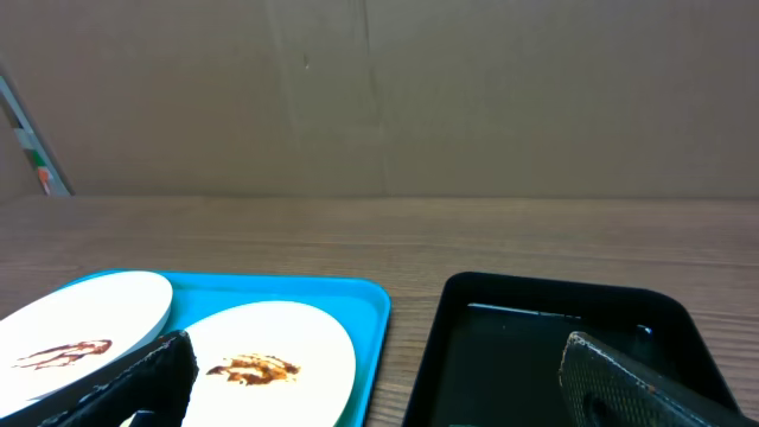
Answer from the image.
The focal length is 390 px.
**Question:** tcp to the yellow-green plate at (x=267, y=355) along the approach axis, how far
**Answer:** 18.9cm

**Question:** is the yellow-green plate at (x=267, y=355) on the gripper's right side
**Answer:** no

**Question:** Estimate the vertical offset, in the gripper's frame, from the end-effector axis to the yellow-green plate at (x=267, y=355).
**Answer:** down by 19.1cm

